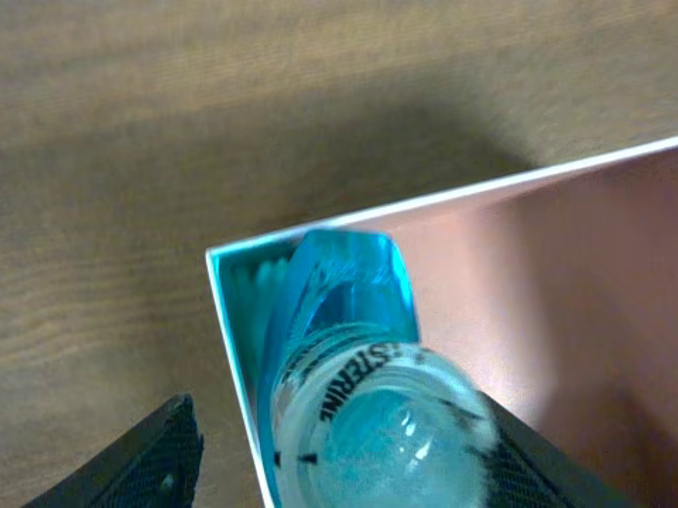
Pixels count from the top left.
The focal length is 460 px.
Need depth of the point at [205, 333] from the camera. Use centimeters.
About 23.1 centimeters
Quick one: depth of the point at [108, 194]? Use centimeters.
About 23.1 centimeters
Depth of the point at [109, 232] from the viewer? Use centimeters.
About 22.9 centimeters
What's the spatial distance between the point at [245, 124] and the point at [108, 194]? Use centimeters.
About 7.8 centimeters
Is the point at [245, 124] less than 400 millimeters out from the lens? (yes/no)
Yes
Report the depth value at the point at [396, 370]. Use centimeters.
About 6.9 centimeters
